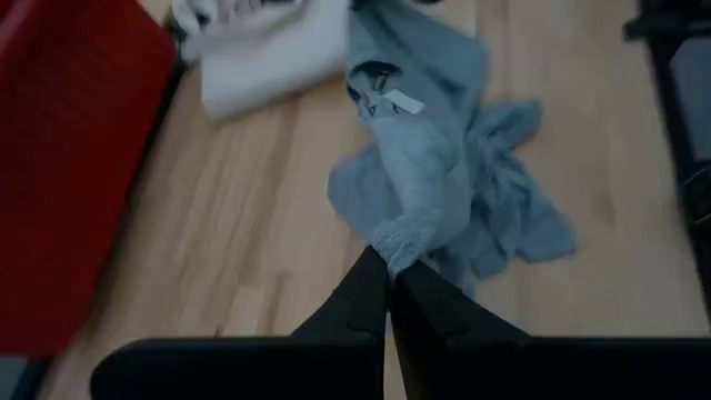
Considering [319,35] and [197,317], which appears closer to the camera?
[197,317]

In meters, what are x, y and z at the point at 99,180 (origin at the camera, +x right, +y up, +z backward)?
(-0.345, 0.030, -0.475)

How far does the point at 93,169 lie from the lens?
0.469 m

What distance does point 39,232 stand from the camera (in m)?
0.401

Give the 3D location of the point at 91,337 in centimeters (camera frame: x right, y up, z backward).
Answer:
(-35.5, -17.9, -47.3)

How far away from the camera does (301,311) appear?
0.408m

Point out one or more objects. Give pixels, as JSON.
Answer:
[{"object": "T-shirt", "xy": [397, 240]}]

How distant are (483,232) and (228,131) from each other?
0.416 m

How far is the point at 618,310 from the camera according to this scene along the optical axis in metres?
0.324

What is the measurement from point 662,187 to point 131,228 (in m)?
0.675

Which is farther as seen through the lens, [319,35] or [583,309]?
[319,35]

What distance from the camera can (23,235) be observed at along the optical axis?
38.6 centimetres

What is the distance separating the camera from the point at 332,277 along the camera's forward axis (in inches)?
16.37

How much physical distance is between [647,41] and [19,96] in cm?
72.6

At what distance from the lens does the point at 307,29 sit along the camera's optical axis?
1.923 ft

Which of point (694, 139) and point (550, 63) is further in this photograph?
point (550, 63)

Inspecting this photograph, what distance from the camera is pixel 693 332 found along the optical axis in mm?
303

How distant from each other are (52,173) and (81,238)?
85 millimetres
